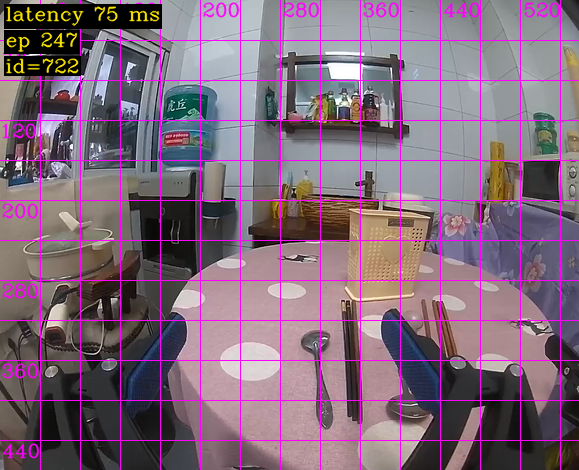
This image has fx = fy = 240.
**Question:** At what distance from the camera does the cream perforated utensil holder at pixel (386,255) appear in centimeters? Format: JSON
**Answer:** {"result_cm": 38.8}

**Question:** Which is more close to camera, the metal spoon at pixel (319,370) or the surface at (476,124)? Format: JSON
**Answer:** {"result": "metal spoon at pixel (319,370)"}

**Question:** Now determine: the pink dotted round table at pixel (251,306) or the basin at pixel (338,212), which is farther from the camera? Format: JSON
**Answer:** {"result": "basin"}

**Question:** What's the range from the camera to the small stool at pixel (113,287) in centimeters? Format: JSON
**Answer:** {"result_cm": 39.7}

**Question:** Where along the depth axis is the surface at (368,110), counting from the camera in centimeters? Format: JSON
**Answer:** {"result_cm": 117.4}

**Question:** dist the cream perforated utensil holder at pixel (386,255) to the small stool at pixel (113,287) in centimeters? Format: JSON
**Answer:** {"result_cm": 53.3}

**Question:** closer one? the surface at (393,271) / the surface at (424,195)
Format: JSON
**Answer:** {"result": "surface at (393,271)"}

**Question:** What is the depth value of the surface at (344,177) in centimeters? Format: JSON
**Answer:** {"result_cm": 139.8}

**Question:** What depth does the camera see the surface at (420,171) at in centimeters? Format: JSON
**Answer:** {"result_cm": 127.5}

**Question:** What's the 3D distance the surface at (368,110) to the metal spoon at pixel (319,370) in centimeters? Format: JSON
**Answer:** {"result_cm": 132.7}

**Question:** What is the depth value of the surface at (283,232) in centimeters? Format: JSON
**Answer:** {"result_cm": 105.8}

